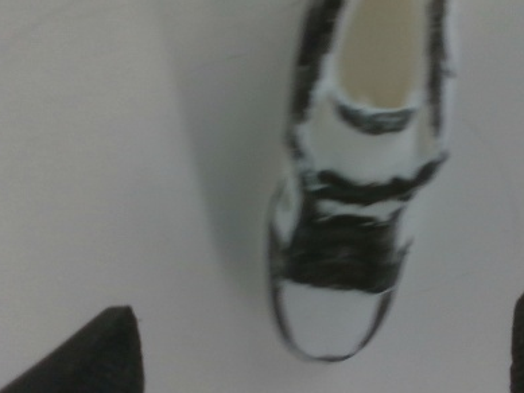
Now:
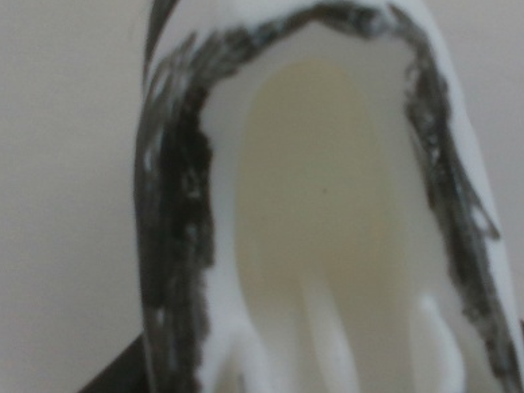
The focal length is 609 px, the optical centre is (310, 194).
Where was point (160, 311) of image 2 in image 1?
on the gripper
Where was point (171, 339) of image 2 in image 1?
on the gripper
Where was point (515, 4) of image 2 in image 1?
out of view
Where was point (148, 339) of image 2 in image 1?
on the gripper
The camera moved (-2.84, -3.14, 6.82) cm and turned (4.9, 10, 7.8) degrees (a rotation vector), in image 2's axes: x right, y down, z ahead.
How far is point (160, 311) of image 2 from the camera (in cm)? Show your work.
Match in image 1: it moves with the camera, so can't triangulate
Depth ~ 9.8 cm
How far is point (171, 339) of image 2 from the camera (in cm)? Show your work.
Match in image 1: it moves with the camera, so can't triangulate
Depth ~ 10.0 cm
